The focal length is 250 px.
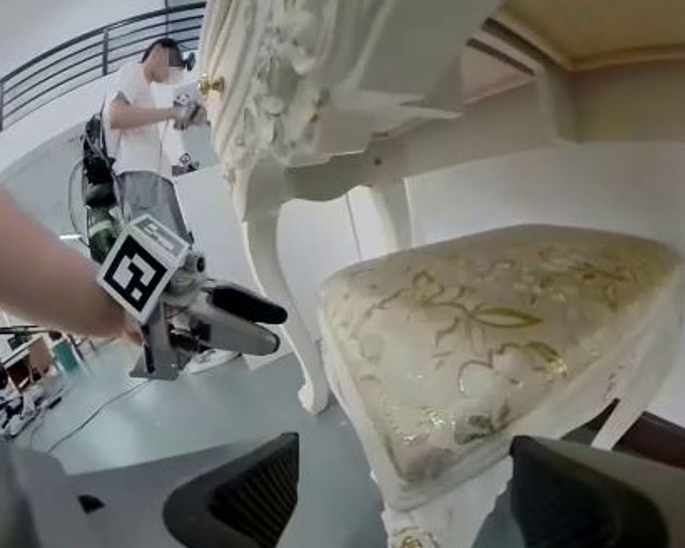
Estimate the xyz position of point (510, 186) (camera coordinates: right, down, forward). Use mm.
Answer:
(279, -163, 373)

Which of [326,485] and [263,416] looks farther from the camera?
[263,416]

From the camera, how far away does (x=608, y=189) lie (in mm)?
224

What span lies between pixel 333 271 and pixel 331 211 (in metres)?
0.240

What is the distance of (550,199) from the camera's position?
1.028 feet

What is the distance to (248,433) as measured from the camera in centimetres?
63.2

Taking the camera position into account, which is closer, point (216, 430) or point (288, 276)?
point (216, 430)

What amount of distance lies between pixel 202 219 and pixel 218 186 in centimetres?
12.2

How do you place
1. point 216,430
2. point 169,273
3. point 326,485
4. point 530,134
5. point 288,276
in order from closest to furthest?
point 169,273
point 530,134
point 326,485
point 216,430
point 288,276

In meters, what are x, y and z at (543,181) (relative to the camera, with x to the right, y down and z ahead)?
(0.302, -0.159, 0.314)

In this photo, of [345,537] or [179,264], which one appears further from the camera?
[345,537]

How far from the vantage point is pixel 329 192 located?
1.908 ft

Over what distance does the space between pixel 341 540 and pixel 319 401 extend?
13.74 inches

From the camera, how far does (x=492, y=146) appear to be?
35.1 cm

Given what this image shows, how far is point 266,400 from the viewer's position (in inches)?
30.12

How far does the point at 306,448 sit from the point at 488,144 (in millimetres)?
740

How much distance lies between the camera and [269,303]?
33.0cm

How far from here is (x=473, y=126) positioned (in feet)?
1.189

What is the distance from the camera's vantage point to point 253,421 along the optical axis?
0.677m

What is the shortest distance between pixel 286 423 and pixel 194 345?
0.499 meters

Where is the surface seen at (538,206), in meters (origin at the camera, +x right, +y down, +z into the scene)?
(0.311, -0.124, 0.336)

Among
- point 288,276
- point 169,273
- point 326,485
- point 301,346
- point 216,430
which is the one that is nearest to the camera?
point 169,273

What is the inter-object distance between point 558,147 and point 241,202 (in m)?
0.437
